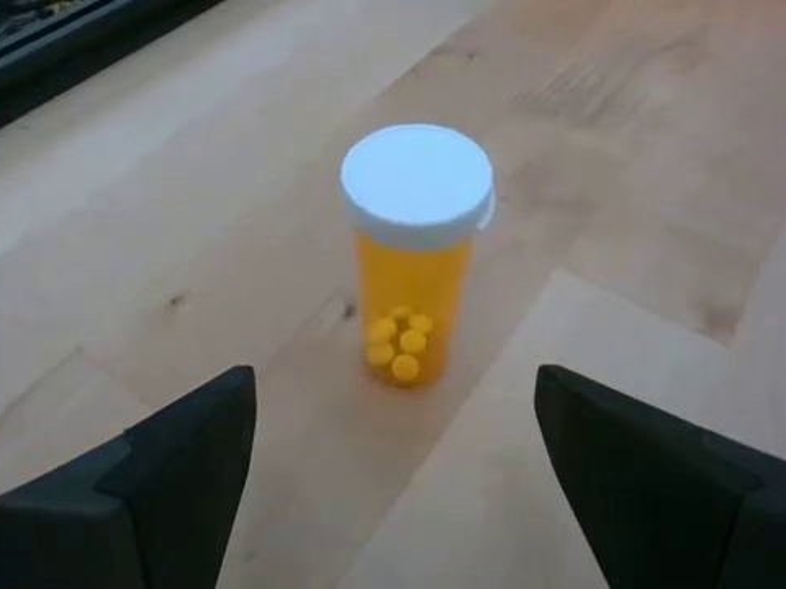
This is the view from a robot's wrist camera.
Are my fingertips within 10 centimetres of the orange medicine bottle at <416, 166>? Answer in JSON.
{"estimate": true}
